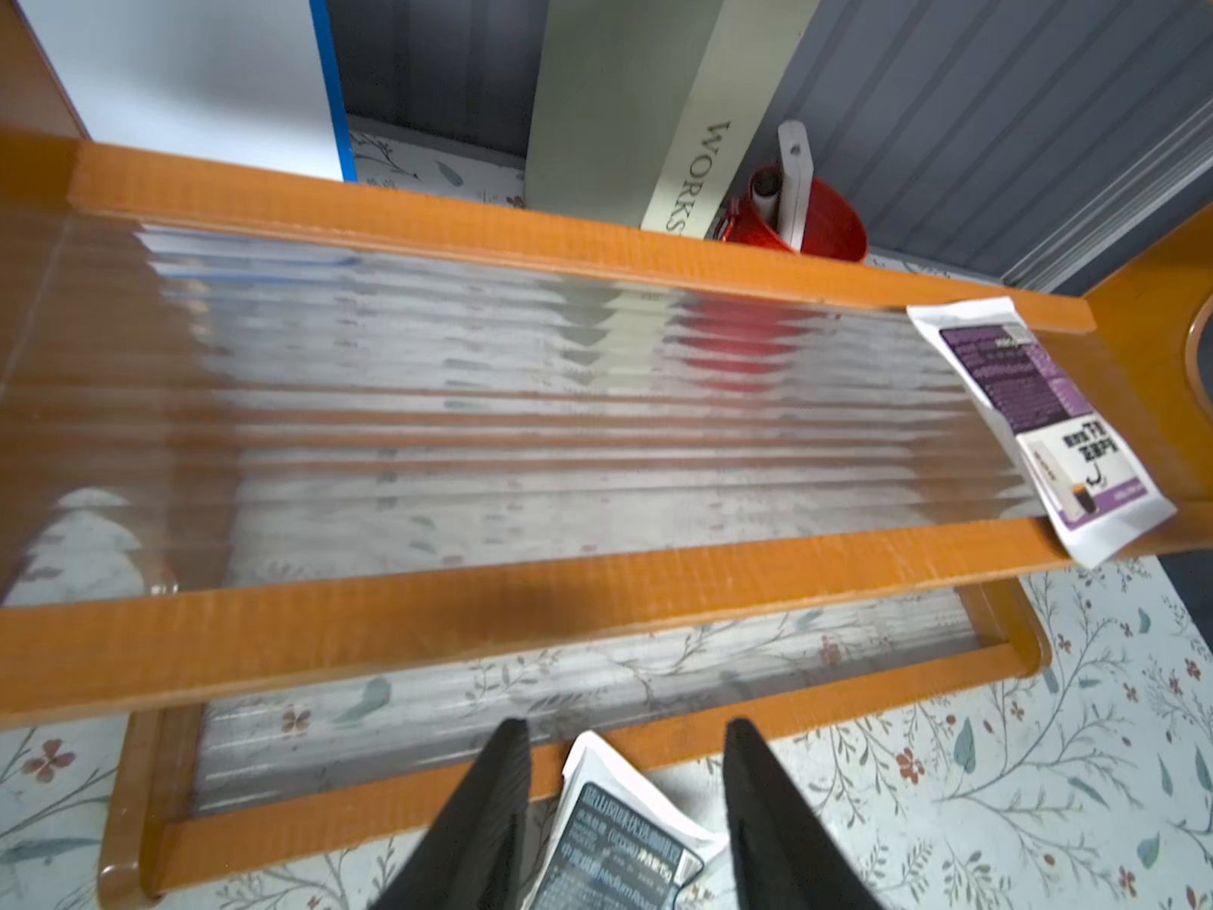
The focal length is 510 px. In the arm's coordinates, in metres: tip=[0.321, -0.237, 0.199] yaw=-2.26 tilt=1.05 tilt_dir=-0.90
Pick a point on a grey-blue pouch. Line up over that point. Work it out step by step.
Grey-blue pouch: at (613, 859)
Where the gripper would land: (578, 750)
Gap right in the picture ≈ 0.051 m
Gap up in the picture ≈ -0.032 m
Picture right, in the arm's axes = (cos(yaw), sin(yaw)) = (cos(-2.26), sin(-2.26)) = (-0.636, -0.772)
Picture up, in the arm's axes = (-sin(yaw), cos(yaw)) = (0.772, -0.636)
Move = gap right × picture right + gap up × picture up = 0.051 × (-0.636, -0.772) + (-0.032) × (0.772, -0.636) = (-0.057, -0.019) m
Goal = tip + move = (0.321, -0.237) + (-0.057, -0.019) = (0.264, -0.256) m
Distance to move = √((-0.057)² + (-0.019)²) = 0.060 m
Lined up already (within 0.02 m)? 0.060 ≥ 0.02, so no
